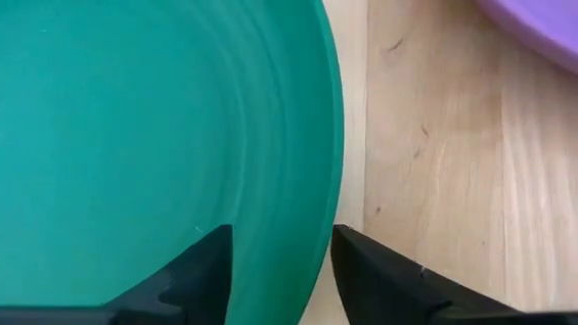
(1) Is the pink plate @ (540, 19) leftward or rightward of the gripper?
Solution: right
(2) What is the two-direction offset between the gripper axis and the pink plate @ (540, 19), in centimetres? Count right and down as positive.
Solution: [8.2, -7.0]
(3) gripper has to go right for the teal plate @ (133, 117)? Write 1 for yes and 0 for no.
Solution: 0
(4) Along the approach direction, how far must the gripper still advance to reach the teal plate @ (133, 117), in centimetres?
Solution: 4.5
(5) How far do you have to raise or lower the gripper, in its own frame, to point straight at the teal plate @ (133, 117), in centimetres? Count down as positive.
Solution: -3.6
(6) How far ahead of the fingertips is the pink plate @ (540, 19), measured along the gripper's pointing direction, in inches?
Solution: 0.8
